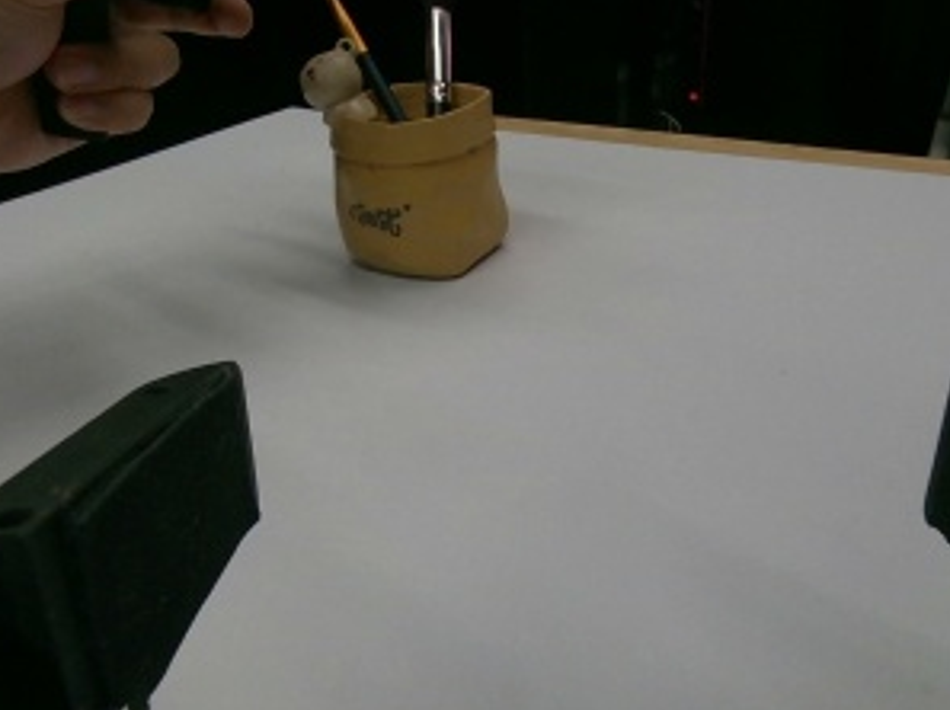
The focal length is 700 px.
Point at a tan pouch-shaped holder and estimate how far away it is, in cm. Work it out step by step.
Location: (420, 209)
Opposite edges: (338, 188), (497, 174)
Span in pixels = √((497 − 338)² + (188 − 174)²) = 160 px
Actual span ≈ 7.6 cm
Distance from the camera = focal length × actual span / span in pixels = 700 × 7.6 / 160 = 33.2 cm
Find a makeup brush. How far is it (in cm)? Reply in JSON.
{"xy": [436, 65], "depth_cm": 33.3}
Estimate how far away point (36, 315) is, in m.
0.346
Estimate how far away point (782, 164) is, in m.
0.423
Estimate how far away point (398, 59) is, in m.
1.492
